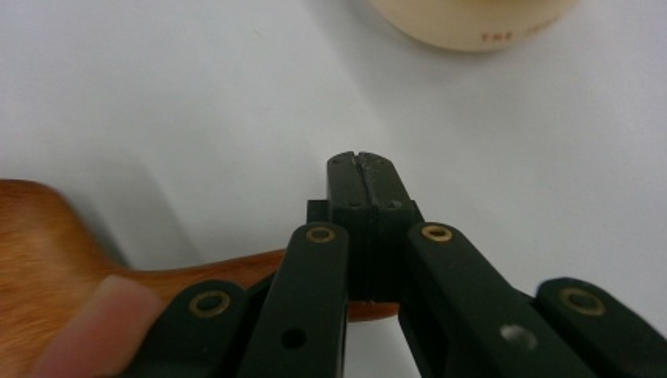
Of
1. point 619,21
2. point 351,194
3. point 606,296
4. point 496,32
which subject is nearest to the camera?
point 606,296

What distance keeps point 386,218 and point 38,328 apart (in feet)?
0.314

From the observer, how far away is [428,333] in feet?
0.234

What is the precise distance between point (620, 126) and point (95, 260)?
0.202m

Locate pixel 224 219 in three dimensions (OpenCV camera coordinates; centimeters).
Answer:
(-4.1, 1.1, 13.1)

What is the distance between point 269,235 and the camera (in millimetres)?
131

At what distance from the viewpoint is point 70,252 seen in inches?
3.72

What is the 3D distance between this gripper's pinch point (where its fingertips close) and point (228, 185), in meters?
0.054

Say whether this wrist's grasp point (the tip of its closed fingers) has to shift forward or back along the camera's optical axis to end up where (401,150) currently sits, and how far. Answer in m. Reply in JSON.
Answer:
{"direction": "forward", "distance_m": 0.025}

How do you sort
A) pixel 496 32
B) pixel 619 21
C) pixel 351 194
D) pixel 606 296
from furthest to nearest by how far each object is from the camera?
pixel 619 21
pixel 496 32
pixel 351 194
pixel 606 296

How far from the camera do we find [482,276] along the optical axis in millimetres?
64

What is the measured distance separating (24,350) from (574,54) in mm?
219

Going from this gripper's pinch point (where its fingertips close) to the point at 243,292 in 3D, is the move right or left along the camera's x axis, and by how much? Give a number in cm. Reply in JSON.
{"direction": "left", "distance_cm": 2.6}

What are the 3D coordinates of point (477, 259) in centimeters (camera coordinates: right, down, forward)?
(3.0, 1.4, 6.9)

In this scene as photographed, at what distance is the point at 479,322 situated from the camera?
5.3 cm

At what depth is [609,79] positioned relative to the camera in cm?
14.6

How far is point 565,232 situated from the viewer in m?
0.137

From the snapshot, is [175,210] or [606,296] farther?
[175,210]

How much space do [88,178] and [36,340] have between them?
0.062 m

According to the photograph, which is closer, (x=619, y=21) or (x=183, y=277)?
(x=183, y=277)

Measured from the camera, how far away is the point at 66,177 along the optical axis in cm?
13.0

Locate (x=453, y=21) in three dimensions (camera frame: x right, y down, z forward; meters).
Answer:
(0.044, -0.061, 0.122)

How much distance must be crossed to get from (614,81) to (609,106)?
0.012 meters

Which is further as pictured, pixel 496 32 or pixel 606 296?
pixel 496 32

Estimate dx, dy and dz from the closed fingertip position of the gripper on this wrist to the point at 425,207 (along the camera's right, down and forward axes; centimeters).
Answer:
(2.8, -0.1, 2.3)

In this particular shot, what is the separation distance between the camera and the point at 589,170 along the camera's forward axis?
14.1cm
